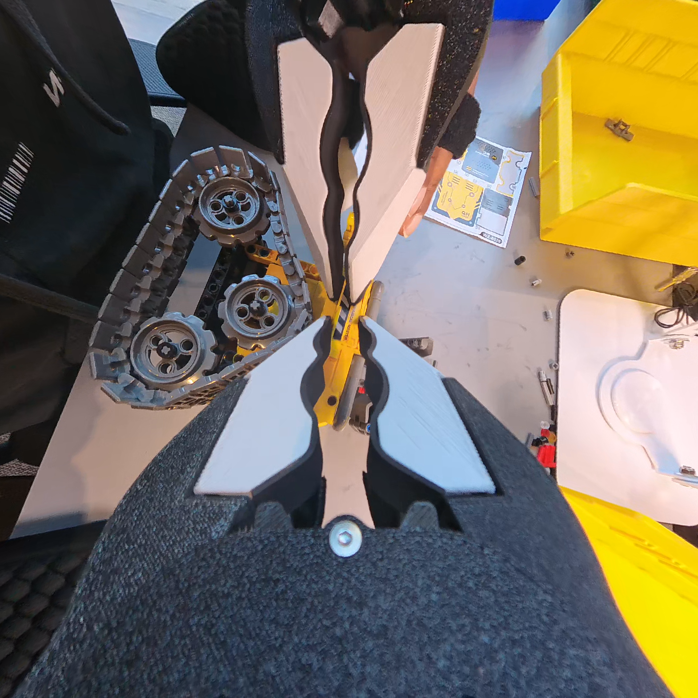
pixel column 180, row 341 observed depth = 13.9 cm
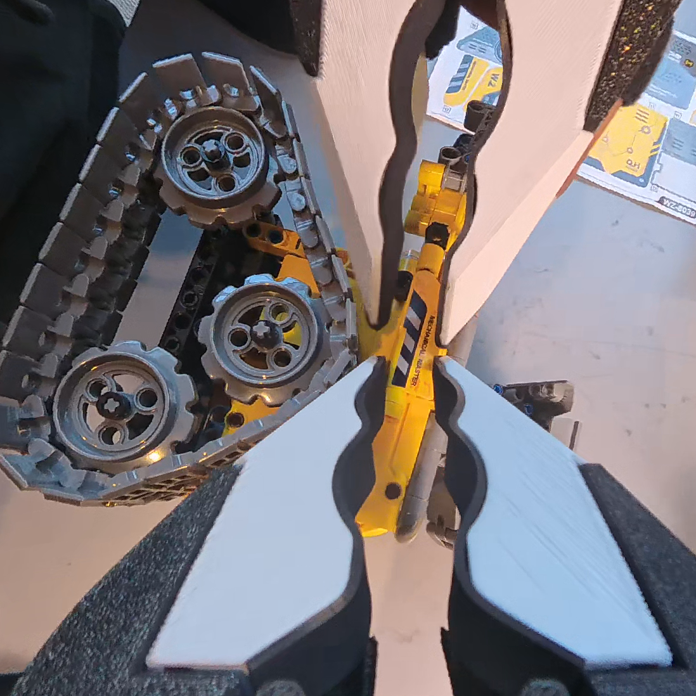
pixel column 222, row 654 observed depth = 6.2 cm
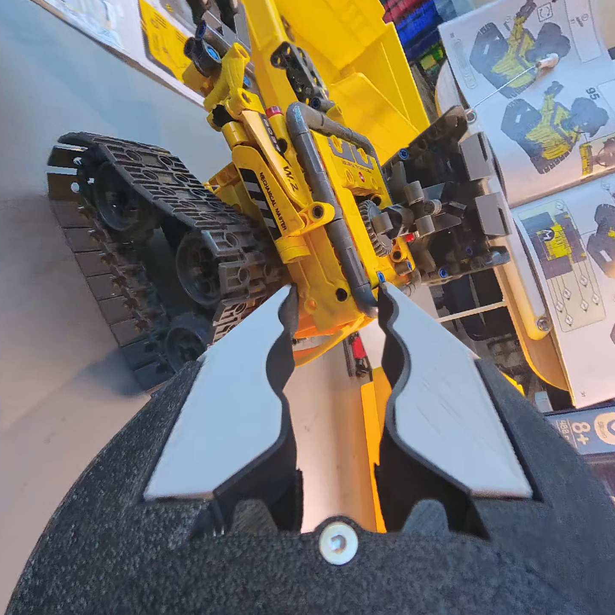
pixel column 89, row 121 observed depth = 20.6 cm
